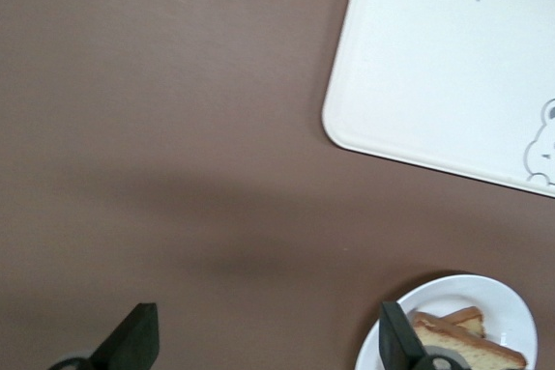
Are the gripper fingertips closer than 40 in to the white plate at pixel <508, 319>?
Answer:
yep
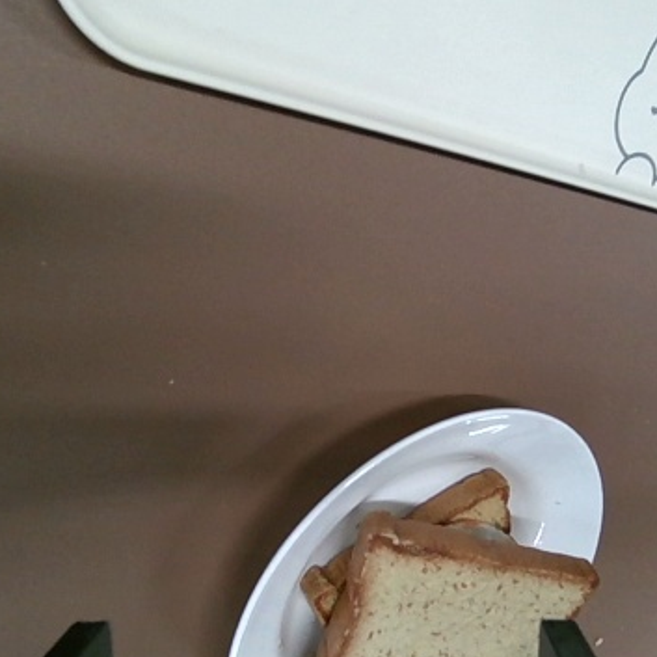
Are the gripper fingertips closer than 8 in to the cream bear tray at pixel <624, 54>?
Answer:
nope
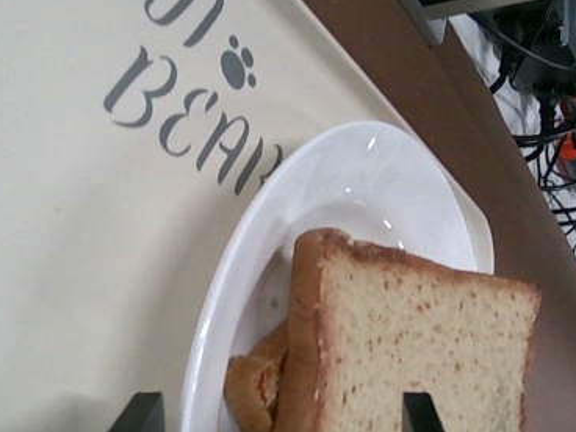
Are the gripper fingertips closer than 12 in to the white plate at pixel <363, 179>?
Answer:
yep
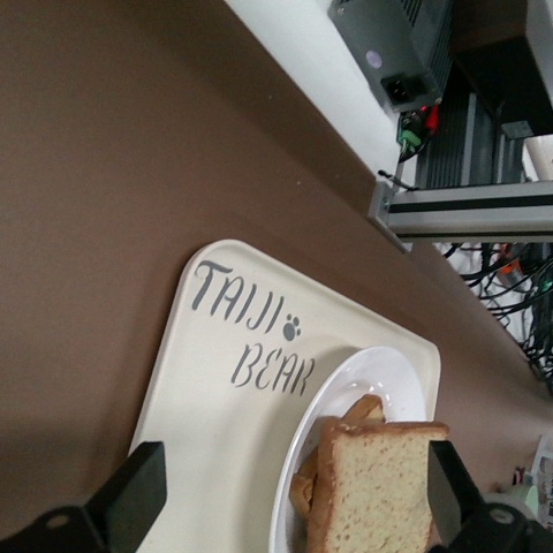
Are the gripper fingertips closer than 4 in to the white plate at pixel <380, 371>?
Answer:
nope
